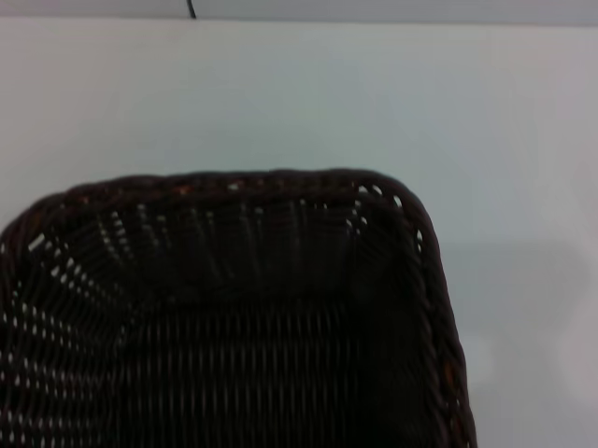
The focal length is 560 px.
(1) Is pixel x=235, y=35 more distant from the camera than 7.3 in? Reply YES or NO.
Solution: YES.
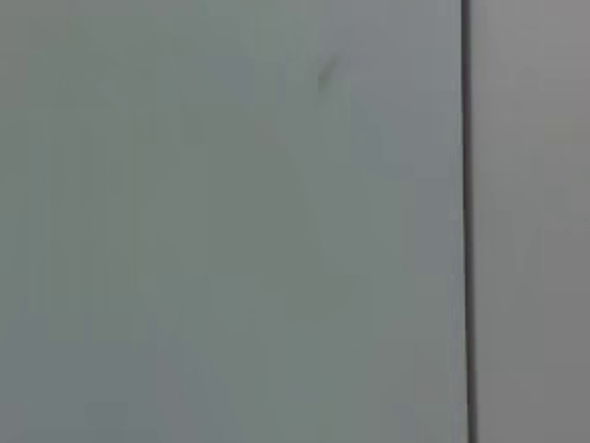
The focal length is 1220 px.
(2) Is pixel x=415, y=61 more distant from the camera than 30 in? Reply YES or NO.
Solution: NO.
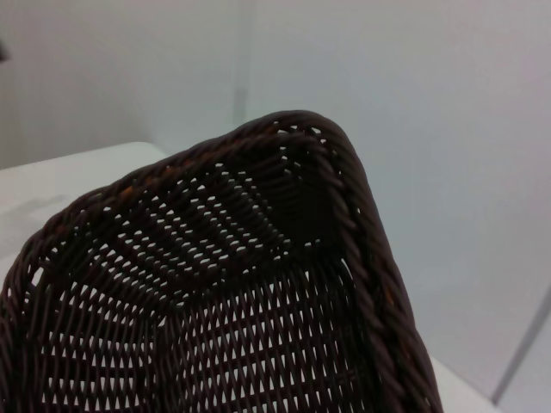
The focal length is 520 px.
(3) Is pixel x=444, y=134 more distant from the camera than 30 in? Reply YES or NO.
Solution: NO.
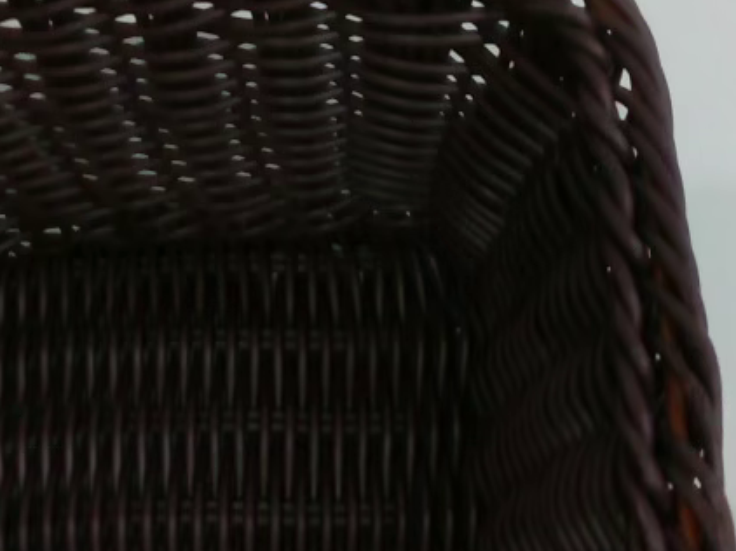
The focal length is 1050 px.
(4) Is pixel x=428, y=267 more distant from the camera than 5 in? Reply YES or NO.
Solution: YES.
